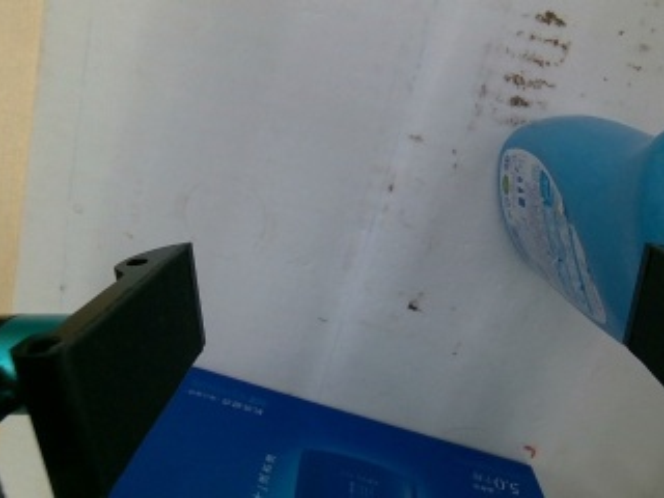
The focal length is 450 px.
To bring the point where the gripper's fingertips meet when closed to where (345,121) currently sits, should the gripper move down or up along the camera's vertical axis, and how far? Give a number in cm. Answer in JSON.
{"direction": "up", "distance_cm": 8.0}

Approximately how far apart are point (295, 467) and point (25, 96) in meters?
0.258

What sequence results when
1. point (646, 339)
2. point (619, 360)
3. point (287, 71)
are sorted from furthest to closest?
point (619, 360)
point (287, 71)
point (646, 339)

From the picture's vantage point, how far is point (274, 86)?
25.6 cm

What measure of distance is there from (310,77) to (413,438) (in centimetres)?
23.6

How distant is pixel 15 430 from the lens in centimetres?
33.2

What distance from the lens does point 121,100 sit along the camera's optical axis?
0.877 ft

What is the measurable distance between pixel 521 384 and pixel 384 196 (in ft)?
0.512

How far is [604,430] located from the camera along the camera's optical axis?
0.291m

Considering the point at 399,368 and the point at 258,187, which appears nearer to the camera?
the point at 258,187

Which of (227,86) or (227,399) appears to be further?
(227,399)

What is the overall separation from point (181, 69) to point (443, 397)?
0.257 metres

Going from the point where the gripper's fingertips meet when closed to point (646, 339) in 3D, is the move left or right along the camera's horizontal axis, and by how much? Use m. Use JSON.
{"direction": "right", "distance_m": 0.045}

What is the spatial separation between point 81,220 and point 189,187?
71 millimetres

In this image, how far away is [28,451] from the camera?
1.100ft

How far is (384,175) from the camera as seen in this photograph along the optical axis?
26.3 centimetres

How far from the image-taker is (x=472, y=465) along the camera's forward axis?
0.286 meters

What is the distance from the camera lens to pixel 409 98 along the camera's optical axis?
251 millimetres

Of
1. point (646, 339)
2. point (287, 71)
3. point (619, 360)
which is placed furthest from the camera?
point (619, 360)

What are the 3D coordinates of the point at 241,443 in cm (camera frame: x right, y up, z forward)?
(-4.9, -10.7, 25.4)

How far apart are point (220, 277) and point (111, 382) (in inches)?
8.67

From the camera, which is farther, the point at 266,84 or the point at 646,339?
the point at 266,84

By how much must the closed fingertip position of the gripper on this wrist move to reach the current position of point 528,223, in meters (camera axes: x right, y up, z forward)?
(0.072, 0.020, 0.093)

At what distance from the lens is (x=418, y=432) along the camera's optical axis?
30.4 cm

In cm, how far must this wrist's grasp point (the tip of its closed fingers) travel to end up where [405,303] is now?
17.4

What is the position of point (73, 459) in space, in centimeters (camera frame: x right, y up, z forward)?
(-3.6, -2.9, 6.6)

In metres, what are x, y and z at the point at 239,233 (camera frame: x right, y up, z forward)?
(-0.055, 0.009, 0.281)
